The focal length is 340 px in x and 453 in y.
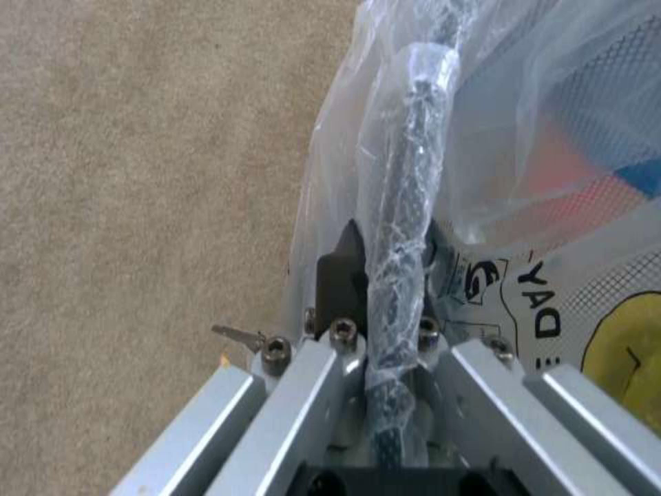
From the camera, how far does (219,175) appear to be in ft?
1.39

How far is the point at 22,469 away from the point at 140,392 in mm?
111

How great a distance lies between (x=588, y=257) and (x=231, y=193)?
35.9 cm

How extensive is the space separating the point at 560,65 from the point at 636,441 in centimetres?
15.4

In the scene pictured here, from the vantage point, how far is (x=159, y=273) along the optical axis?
0.39m

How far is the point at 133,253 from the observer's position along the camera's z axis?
38.5 cm

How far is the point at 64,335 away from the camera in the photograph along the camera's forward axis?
1.165ft

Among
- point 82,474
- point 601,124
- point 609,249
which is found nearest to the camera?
point 601,124

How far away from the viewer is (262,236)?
0.42 m

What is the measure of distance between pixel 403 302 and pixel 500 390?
29mm

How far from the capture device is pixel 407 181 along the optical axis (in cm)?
9.3

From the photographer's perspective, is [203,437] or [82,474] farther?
[82,474]

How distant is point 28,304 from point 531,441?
1.522ft

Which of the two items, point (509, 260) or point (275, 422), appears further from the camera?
point (509, 260)

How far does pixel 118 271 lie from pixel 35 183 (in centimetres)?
12.2

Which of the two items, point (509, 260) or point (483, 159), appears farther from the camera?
point (509, 260)

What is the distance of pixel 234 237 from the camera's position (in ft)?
1.35

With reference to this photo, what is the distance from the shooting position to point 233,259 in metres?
0.41

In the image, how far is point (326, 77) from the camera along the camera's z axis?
47.5 cm

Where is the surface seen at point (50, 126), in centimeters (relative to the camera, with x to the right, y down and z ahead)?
(-33.0, -10.9, 39.3)

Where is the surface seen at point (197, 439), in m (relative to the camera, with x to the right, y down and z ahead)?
(-0.028, 0.030, 0.070)

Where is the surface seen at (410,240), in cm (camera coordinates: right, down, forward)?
(2.2, -0.2, 9.4)

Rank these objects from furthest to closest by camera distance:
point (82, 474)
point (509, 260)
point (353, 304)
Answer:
point (82, 474), point (509, 260), point (353, 304)
